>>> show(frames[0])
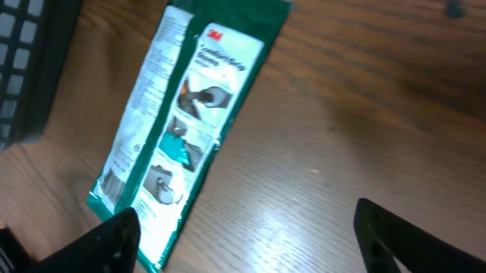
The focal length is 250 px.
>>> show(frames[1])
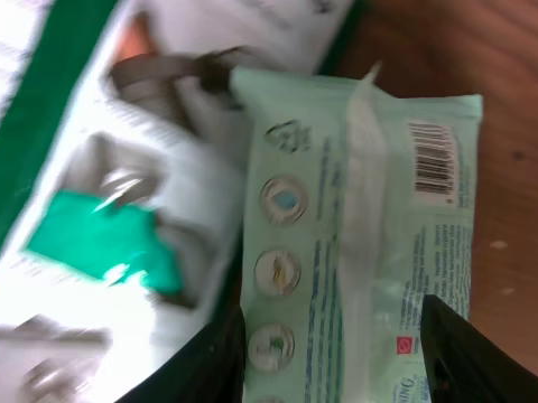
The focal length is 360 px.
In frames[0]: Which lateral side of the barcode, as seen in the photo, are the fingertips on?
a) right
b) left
a) right
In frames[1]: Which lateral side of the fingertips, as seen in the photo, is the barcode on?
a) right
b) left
a) right
